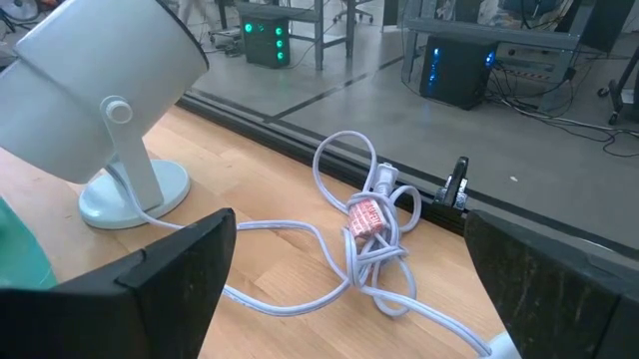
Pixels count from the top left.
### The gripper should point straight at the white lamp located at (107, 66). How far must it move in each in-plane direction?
That's 16.8cm to the left and 5.1cm up.

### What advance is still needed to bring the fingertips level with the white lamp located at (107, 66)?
15.5cm from the fingertips.

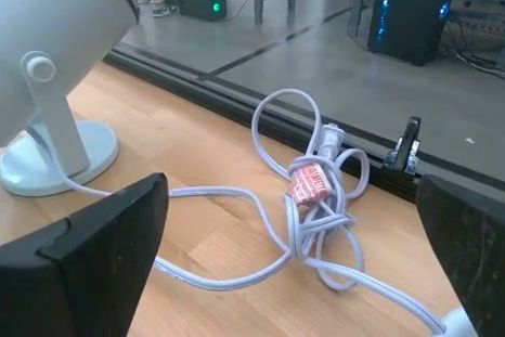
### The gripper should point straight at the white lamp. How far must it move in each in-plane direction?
That's 18.4cm to the left and 2.5cm up.

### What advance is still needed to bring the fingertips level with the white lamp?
14.3cm from the fingertips.

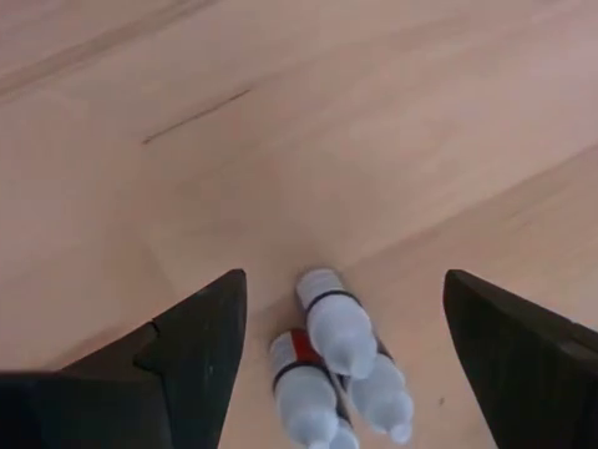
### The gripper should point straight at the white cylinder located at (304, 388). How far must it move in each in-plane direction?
That's 0.9cm to the left and 2.6cm down.

